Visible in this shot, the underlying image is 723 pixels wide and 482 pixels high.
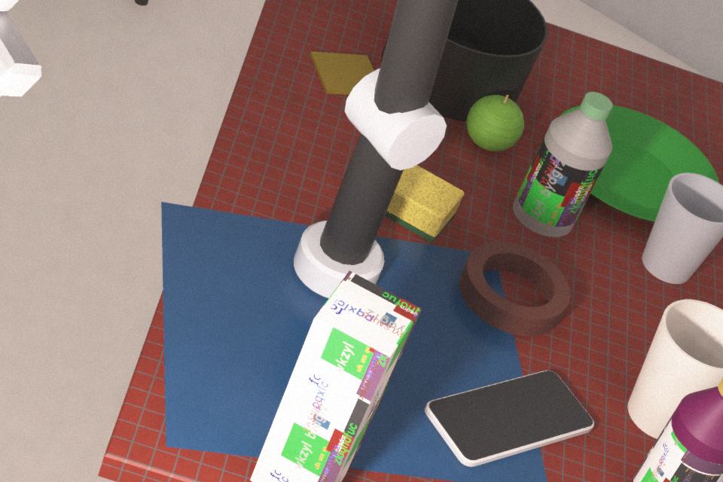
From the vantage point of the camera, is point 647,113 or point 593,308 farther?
point 647,113

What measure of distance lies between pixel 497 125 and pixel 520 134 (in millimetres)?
36

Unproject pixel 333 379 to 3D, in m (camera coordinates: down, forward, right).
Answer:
(0.108, 1.305, -0.022)

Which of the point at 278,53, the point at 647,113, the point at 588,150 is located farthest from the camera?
the point at 647,113

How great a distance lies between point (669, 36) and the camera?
3921 mm

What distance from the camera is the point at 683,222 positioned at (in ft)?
5.637

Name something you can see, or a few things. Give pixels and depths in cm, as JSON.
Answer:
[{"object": "bottle", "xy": [565, 169], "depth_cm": 171.6}, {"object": "phone", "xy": [508, 417], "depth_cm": 153.9}]

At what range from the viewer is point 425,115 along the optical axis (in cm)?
146.6

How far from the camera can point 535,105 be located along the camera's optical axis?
76.83 inches

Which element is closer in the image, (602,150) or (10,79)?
(10,79)

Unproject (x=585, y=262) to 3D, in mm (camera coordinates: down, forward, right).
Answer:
(22, 1760, 235)

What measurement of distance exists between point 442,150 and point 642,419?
40.3cm

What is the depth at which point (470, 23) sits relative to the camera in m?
1.987

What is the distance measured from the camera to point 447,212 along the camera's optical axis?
169.6 cm

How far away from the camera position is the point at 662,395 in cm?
155.4

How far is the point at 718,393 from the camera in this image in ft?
4.695

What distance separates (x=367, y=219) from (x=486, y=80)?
0.359 m

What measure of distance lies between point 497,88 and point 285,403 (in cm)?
63.8
